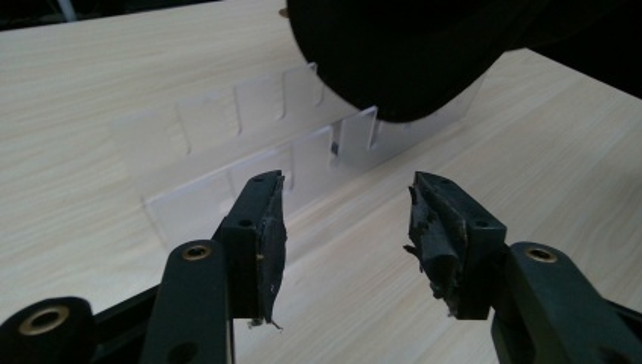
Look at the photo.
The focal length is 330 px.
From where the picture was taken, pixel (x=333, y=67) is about 9.4 inches away.
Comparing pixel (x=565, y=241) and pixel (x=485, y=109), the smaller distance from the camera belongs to pixel (x=565, y=241).
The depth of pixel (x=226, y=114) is 8.7 inches.
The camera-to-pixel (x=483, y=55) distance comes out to 6.7 inches.
